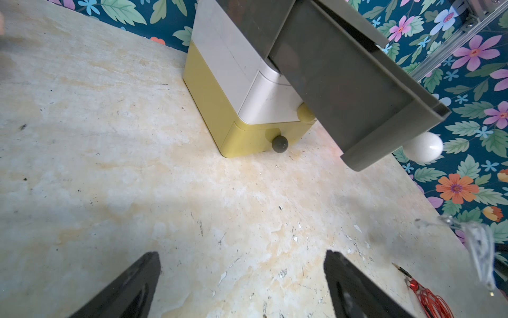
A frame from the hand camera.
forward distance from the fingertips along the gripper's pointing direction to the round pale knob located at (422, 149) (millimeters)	95
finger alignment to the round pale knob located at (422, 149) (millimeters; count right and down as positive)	+172, -19
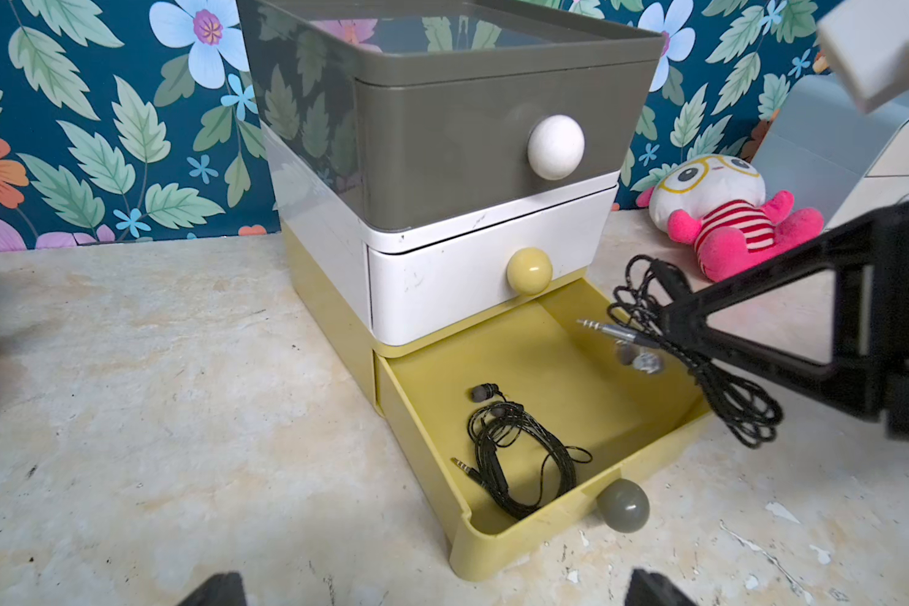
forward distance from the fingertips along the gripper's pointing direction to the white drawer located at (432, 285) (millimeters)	171
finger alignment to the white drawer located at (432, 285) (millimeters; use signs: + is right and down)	-7, -16
